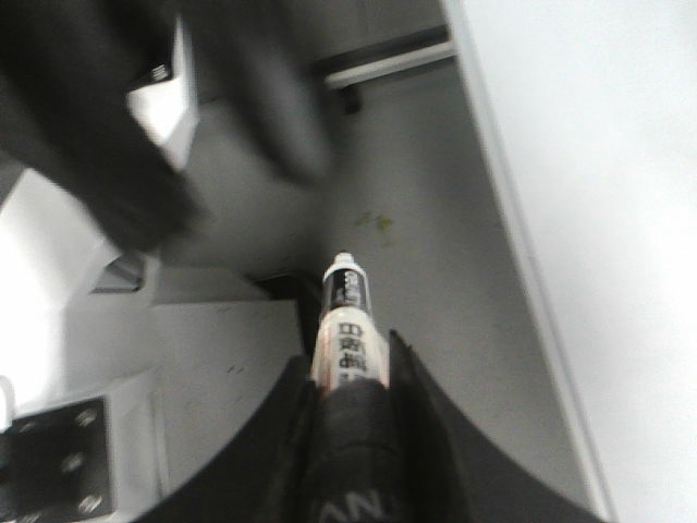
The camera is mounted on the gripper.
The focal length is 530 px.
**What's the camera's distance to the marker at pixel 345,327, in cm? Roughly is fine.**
about 12 centimeters

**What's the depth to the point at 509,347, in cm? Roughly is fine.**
about 101 centimeters

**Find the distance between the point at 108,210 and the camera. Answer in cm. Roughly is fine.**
about 14 centimeters

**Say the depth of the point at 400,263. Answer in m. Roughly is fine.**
about 1.08 meters

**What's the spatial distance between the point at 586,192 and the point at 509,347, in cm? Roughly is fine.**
about 69 centimeters

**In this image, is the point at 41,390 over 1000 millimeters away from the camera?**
nope

